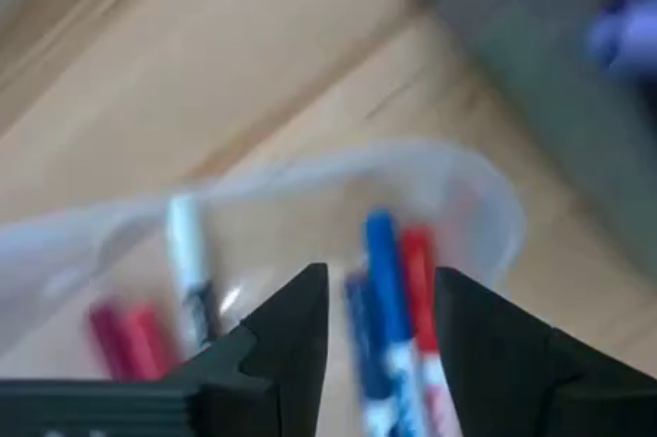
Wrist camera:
What distance is the blue cap at (387, 277) from the robot's fingertips?
A. 0.02 metres
B. 0.05 metres
C. 0.03 metres
B.
Horizontal alignment with the glossy pink plastic marker at (416, 241) requires moving which way, left or right?
A. right
B. left
A.
Along the line the hand is pointing, how far ahead of the fingertips does the glossy pink plastic marker at (416, 241) lie?
A. 0.08 metres
B. 0.05 metres
C. 0.03 metres
D. 0.02 metres
B.
